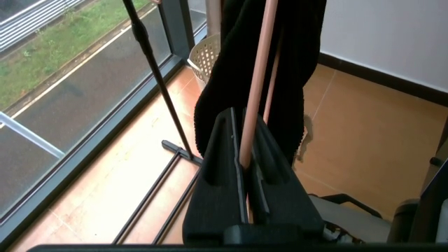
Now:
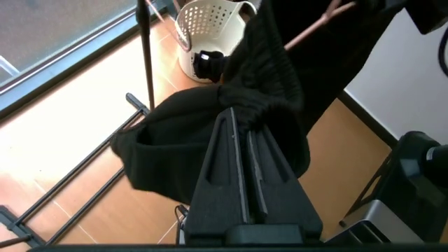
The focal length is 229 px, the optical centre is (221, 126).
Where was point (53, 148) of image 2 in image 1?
[104, 209]
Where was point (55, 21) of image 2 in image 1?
[92, 94]
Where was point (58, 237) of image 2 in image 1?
out of view
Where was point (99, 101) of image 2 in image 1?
[139, 156]
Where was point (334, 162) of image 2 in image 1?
[409, 154]
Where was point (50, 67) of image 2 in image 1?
[94, 136]
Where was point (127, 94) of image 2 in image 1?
[163, 142]
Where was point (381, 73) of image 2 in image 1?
[419, 38]
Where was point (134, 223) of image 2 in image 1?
out of view
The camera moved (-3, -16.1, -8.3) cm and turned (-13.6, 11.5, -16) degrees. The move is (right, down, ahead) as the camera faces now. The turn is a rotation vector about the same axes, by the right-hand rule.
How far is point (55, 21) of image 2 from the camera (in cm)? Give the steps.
Match in image 1: (92, 94)
Lens distortion: small
Corrected for the turn = (92, 94) rotated by (13.6, -11.5, 16) degrees = (34, -26)
Disparity in y = -26 − 21 = -47 px
Pixels from centre = -26 − 126 = -152 px
Depth = (focal length × move down − pixels from centre × move ahead) ÷ disparity = (229 × (-16.1) − (-152) × (-8.3)) ÷ (-47) = (-3686.9 − 1261.6) ÷ (-47) = -4948.5 ÷ (-47) = 105.3 cm
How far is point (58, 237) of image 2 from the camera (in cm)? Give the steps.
Match in image 1: out of view, so can't triangulate
Depth by eye ≈ 102.1 cm
